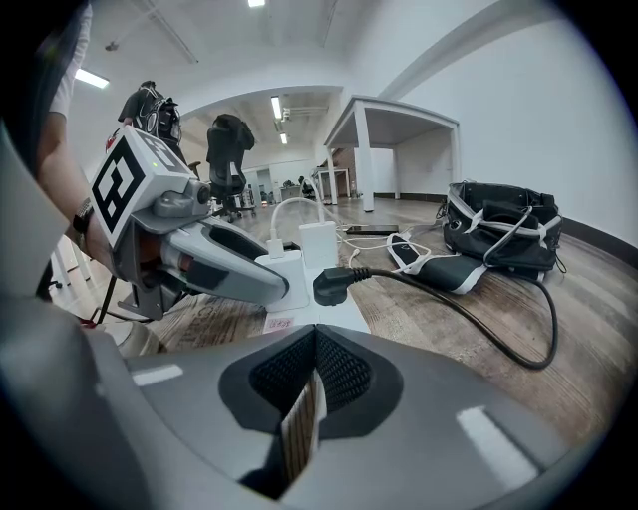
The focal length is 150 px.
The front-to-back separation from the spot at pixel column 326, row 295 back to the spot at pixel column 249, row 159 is 535.2 cm.
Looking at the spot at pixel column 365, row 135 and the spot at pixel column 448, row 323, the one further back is the spot at pixel column 365, row 135.
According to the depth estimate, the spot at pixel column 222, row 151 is 125.2 cm from the camera.
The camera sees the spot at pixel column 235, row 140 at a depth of 126.8 cm.
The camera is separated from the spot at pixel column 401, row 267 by 22.2 cm.
